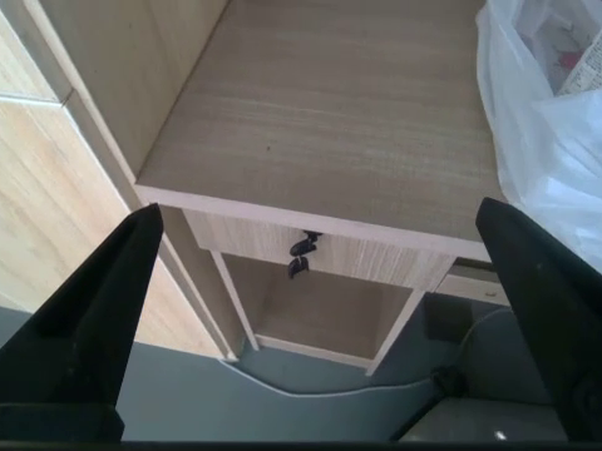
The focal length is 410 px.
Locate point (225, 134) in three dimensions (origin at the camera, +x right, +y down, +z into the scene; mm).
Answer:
(-77, -91, 410)

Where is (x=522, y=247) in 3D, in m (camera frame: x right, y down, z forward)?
(0.057, 0.006, 0.108)

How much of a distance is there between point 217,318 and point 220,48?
0.460 metres

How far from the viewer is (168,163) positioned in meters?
0.391

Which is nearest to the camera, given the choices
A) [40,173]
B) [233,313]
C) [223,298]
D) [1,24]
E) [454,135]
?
[1,24]

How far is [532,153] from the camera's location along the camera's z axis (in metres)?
0.323

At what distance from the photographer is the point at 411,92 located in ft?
1.486

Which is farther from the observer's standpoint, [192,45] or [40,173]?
[192,45]

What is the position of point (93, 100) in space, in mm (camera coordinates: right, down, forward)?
(-162, -97, 309)

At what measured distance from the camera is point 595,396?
0.084 meters

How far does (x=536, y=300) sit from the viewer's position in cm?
10.2

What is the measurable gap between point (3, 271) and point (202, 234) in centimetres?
43.0

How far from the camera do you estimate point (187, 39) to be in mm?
442

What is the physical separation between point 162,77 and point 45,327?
1.241 feet

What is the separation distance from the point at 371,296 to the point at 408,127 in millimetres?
597

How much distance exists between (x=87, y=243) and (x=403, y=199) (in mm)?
377

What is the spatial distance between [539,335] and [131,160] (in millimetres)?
359

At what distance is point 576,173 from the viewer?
29.6 centimetres

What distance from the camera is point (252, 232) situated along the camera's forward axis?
0.444m

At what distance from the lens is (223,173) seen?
0.385 meters

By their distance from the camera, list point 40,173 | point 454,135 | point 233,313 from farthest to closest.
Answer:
point 233,313, point 454,135, point 40,173

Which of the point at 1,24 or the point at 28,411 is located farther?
the point at 1,24

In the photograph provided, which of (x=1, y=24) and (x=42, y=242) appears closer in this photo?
(x=1, y=24)
